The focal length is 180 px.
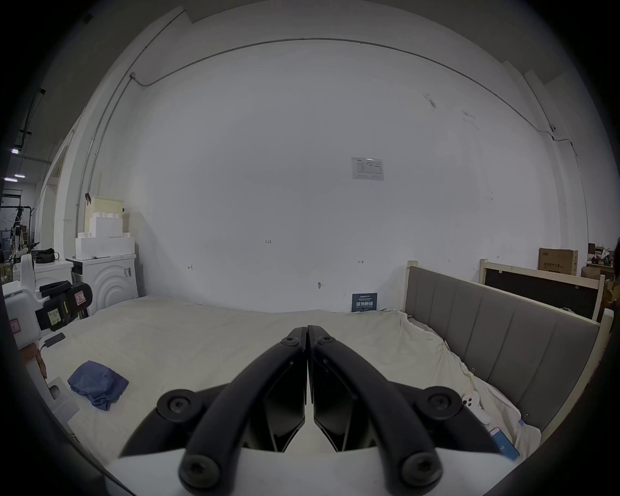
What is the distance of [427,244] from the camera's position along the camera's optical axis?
115.4 cm

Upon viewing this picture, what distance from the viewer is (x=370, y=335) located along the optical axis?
2.610 ft

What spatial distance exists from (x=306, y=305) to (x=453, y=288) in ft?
2.89

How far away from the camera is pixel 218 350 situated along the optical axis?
0.63 meters

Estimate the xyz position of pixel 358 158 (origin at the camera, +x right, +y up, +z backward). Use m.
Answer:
(0.332, 0.624, -1.147)

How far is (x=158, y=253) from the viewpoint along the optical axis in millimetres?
1219

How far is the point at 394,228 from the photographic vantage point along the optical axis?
45.61 inches

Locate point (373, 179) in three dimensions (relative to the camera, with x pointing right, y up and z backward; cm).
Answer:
(42.8, 47.0, -115.1)

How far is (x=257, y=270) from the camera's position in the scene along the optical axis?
1.19 meters

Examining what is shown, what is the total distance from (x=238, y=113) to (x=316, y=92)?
655mm

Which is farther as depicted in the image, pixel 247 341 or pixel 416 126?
pixel 416 126

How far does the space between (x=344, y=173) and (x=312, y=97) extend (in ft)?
2.37

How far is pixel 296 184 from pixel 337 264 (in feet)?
1.93

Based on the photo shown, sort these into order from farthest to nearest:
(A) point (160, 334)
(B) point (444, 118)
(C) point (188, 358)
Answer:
(B) point (444, 118) > (A) point (160, 334) > (C) point (188, 358)

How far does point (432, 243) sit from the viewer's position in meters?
1.15

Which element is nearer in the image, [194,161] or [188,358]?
[188,358]

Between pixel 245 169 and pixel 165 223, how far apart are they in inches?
32.71

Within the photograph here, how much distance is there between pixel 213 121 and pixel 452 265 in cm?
226.3

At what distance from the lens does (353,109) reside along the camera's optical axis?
3.698 feet

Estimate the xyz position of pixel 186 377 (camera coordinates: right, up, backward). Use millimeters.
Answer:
(-421, -437, -426)

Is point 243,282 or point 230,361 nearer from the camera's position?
point 230,361

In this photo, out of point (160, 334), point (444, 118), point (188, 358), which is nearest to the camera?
point (188, 358)

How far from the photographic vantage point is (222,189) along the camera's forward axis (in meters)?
1.18
